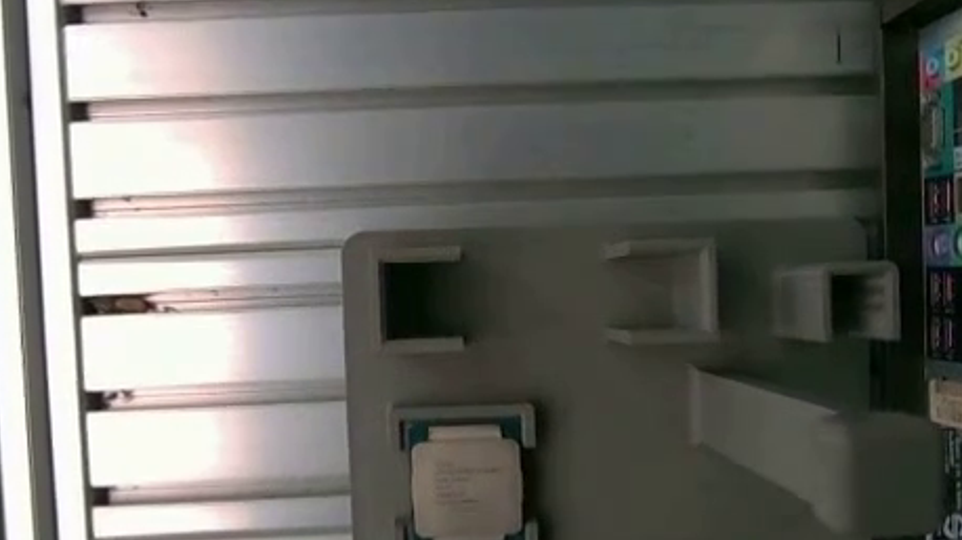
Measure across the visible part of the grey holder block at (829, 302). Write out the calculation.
Real span: about 4.6 cm
Edges: (774, 302), (897, 302)
Span in pixels = 897 - 774 = 123 px
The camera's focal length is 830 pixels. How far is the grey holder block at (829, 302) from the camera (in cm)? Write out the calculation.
Depth = focal length * real span / span in pixels = 830 * 4.6 / 123 = 31.0 cm
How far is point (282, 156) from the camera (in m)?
0.34
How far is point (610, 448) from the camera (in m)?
0.34
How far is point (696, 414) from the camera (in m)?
0.34
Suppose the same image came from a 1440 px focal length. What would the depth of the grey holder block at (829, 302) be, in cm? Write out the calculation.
Depth = focal length * real span / span in pixels = 1440 * 4.6 / 123 = 53.9 cm
